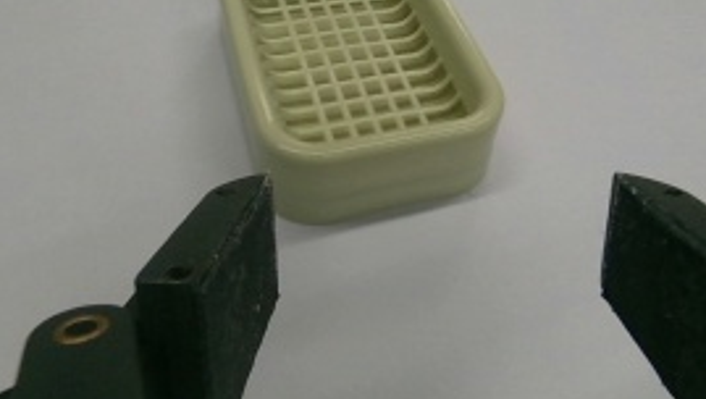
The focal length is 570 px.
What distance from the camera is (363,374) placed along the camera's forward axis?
0.547 ft

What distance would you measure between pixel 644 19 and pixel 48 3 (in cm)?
27.9

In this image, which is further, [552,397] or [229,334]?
[552,397]

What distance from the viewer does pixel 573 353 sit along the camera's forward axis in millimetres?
172

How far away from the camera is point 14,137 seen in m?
0.210

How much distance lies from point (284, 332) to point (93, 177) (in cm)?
8.9

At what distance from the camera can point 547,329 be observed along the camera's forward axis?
177mm

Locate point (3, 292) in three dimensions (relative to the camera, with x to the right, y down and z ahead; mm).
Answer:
(-104, 28, 176)

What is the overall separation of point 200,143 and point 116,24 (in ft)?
0.260

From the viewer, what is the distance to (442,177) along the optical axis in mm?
193

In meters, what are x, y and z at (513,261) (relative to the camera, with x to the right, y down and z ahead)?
(0.054, 0.021, 0.190)

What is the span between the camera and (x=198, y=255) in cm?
7.6

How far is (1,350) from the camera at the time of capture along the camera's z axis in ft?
0.545

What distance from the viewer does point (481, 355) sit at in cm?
17.1

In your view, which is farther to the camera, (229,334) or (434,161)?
(434,161)

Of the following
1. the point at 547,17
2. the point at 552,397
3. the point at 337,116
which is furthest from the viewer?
the point at 547,17

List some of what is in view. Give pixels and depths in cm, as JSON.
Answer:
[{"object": "soap dish", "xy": [360, 69], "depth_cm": 21.8}]

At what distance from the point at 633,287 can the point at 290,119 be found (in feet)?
0.440
